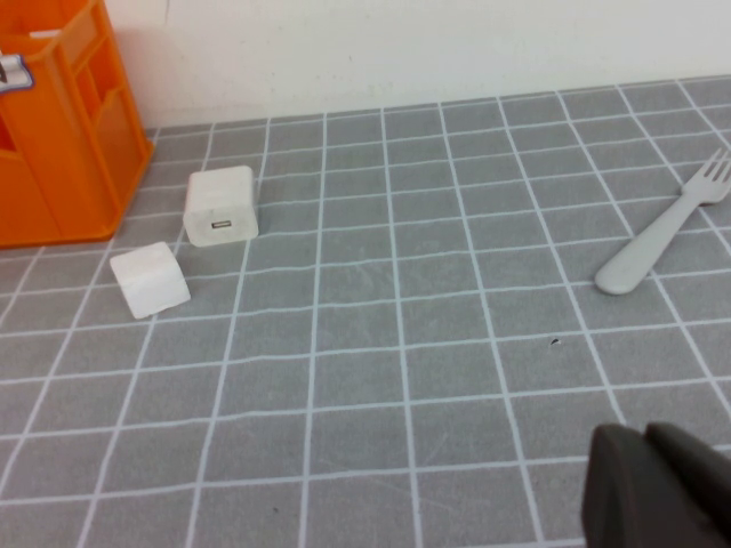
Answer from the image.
- Is the pale fork at pixel column 665, row 225 further back in the scene than the point at column 711, row 383? Write 1 for yes and 0 for no.
- 1
- Compared with the point at column 81, row 74, is the point at column 703, row 301 farther from the camera? Write 1 for yes and 0 for no.
- 0
- Determine the distance from the pale fork at pixel column 665, row 225 to the point at column 201, row 248. No need to be exact.
- around 309 millimeters
